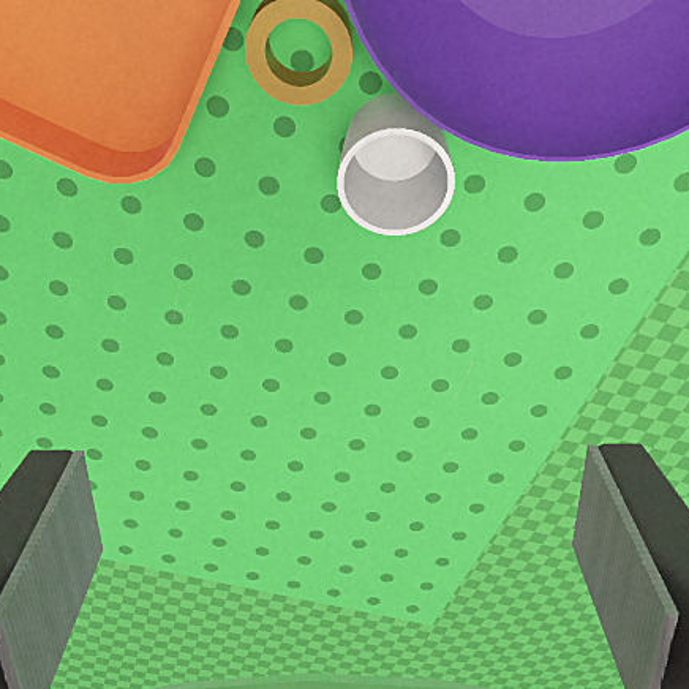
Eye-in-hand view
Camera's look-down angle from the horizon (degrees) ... 51
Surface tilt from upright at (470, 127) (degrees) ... 9
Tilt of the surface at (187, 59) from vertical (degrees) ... 90
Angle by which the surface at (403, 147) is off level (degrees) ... 0
